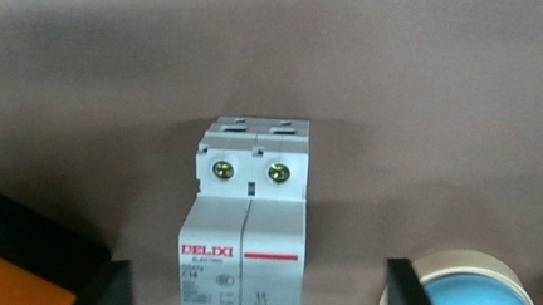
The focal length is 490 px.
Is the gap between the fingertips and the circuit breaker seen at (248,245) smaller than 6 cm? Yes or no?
Yes.
